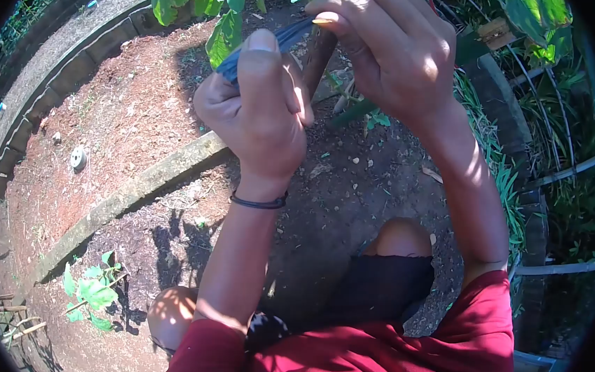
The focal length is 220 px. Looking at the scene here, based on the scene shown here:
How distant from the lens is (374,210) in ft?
2.620

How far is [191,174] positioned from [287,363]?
620 mm

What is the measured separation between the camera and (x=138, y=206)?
57.5 centimetres

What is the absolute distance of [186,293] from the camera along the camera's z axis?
0.960 ft

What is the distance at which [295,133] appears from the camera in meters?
0.123

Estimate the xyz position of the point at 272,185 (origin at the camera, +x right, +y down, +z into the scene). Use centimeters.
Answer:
(-1.9, 0.0, 16.5)

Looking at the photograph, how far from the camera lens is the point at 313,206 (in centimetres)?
75.3

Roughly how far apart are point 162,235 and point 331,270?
0.605 metres

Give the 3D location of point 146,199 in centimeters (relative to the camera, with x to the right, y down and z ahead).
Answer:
(-50.1, 4.7, 58.8)

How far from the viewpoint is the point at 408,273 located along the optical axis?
0.305 metres

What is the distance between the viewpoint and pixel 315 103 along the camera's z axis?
2.400 ft

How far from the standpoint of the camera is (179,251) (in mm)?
622

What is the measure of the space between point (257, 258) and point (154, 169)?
1.805ft

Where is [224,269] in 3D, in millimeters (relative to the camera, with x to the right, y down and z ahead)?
(-78, 90, 210)

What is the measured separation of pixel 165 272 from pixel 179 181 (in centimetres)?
31.8

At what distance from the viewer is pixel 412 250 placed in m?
0.311
